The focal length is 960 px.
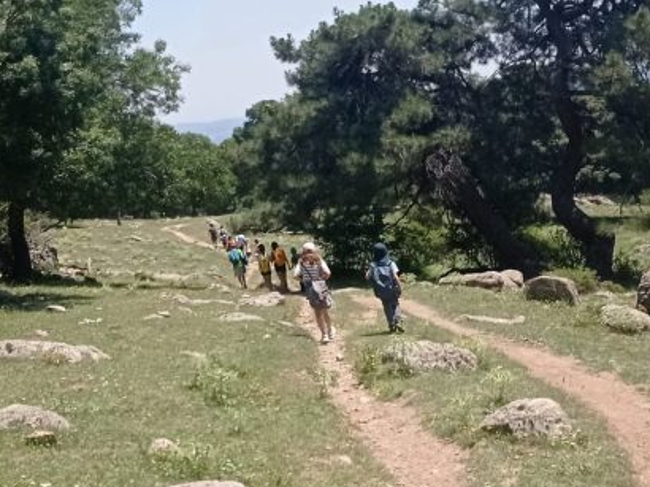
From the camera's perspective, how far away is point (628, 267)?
44.9 m

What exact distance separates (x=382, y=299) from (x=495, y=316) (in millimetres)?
5948

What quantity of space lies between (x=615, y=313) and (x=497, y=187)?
57.6 feet

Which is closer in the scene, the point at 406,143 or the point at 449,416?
the point at 449,416

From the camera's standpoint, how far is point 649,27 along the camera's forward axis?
40324mm

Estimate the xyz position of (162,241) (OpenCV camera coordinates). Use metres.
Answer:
(-11.87, -0.06, 69.36)

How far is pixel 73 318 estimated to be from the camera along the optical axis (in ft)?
92.7

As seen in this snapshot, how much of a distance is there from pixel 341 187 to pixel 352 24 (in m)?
7.56

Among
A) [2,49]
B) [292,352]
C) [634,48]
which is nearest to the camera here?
[292,352]

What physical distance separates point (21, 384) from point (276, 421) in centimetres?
510

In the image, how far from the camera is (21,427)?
14.4 metres

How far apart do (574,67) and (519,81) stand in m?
2.45

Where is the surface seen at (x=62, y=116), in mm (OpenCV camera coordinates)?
(-8826, -4224, 32073)

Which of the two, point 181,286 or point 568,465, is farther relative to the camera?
point 181,286

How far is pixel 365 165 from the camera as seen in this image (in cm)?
4222

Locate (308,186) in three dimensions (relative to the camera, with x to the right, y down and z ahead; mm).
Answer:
(-812, -2540, 43933)

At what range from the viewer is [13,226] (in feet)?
127

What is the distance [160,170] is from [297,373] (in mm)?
23010

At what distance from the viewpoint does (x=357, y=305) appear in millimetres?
32899

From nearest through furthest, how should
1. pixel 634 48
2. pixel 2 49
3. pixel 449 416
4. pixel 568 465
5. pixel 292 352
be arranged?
pixel 568 465
pixel 449 416
pixel 292 352
pixel 2 49
pixel 634 48

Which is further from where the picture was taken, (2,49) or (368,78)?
(368,78)

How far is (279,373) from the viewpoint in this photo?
807 inches

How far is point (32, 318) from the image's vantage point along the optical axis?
27.5m
